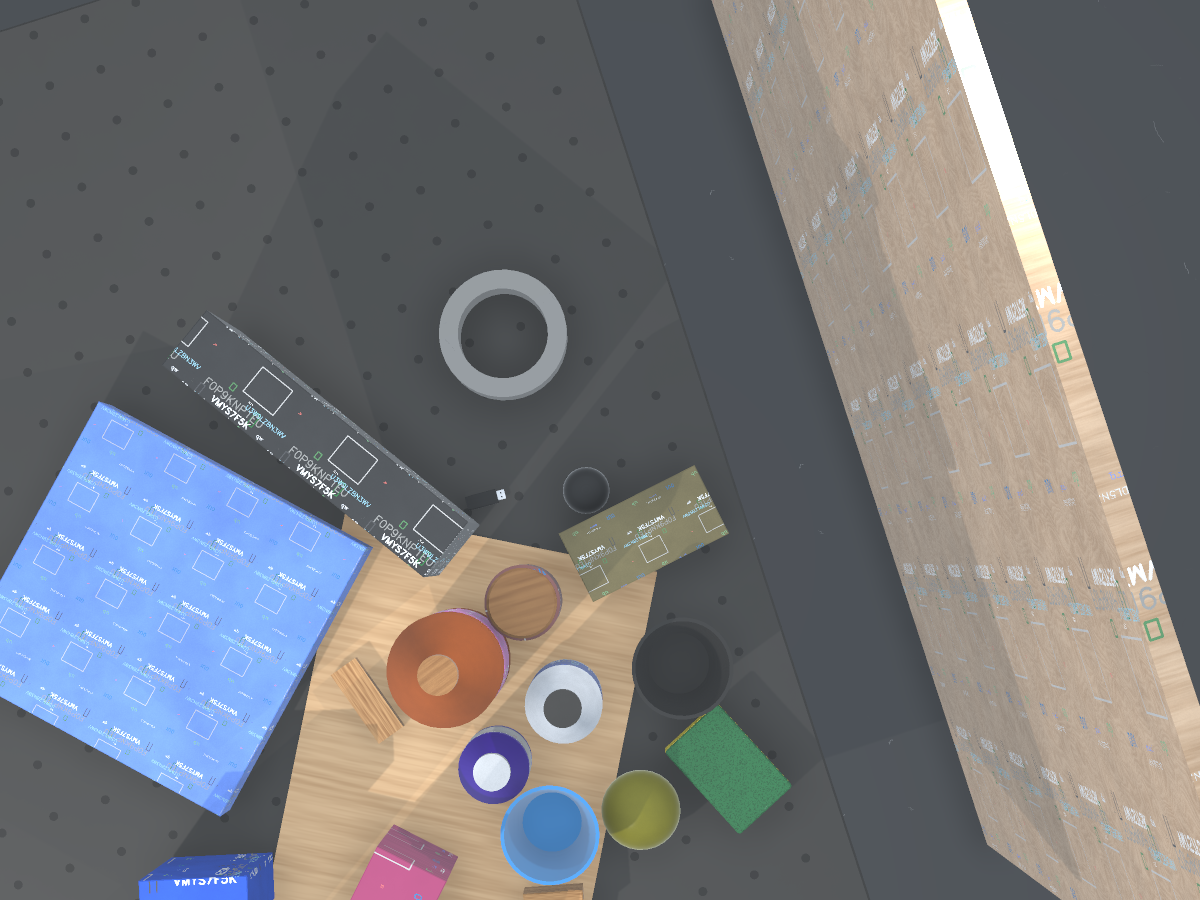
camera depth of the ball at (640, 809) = 2.21 m.
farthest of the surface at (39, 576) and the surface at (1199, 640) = The surface at (1199, 640).
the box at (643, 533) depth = 2.21 m.
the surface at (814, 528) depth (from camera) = 3.16 m.
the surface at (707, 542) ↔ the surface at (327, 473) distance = 0.33 m.
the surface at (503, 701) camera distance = 2.28 m.
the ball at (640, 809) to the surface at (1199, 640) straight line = 1.16 m.
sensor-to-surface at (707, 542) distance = 2.21 m.
